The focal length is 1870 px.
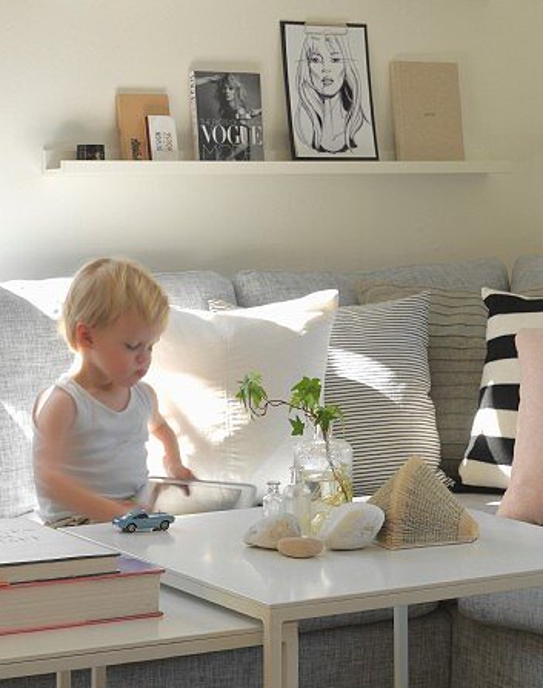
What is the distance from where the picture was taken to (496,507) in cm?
351

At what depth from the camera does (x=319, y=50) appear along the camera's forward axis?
428 cm

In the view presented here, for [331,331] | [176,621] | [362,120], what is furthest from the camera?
[362,120]

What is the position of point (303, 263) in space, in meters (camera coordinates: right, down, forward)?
(0.07, -0.18, 4.32)

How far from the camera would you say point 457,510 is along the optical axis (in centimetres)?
255

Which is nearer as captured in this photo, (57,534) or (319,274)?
(57,534)

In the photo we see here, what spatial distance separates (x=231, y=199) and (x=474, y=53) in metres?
0.76

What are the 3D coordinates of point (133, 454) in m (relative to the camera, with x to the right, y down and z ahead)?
(-0.23, 0.19, 3.16)

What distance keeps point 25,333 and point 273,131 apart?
96 cm

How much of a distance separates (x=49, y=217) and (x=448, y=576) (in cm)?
186

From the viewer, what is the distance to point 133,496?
3.13m

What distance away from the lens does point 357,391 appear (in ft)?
12.1

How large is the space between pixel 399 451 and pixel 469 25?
130cm

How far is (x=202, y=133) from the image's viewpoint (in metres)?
4.09

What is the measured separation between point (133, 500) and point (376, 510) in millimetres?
695

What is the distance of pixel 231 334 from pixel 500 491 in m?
0.61

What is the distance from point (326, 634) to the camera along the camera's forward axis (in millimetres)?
3240

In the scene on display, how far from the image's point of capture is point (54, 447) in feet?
10.0

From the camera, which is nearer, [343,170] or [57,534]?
[57,534]

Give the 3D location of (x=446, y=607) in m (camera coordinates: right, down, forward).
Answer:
(0.32, 0.48, 3.36)

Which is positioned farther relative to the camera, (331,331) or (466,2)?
(466,2)

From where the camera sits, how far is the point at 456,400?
3.85 meters

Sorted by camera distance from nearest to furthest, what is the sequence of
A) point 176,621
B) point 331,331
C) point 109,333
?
point 176,621 → point 109,333 → point 331,331
